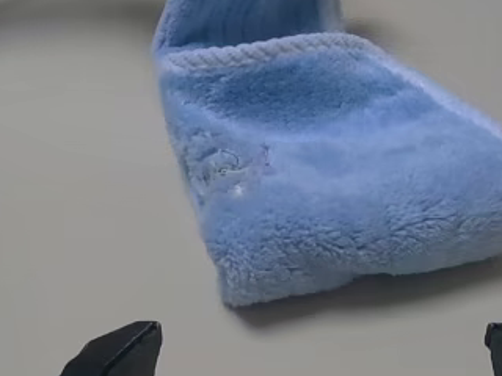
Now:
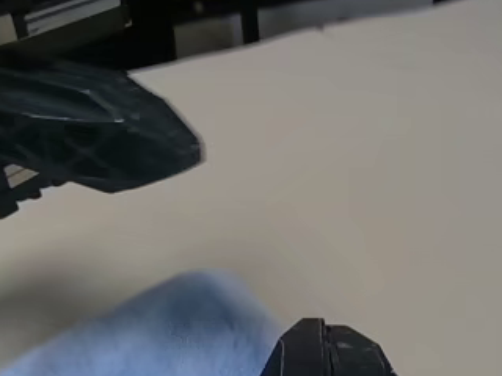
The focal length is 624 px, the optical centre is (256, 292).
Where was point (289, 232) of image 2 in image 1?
[353, 1]
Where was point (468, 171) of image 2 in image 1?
out of view
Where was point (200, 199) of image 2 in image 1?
out of view
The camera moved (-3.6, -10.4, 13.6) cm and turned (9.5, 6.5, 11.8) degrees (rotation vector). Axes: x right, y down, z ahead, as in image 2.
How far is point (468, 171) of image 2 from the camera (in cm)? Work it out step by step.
In image 1: out of view, so can't triangulate
Depth by eye ≈ 38.5 cm
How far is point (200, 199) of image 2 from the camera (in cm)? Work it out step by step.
In image 1: out of view, so can't triangulate
Depth by eye ≈ 37.5 cm
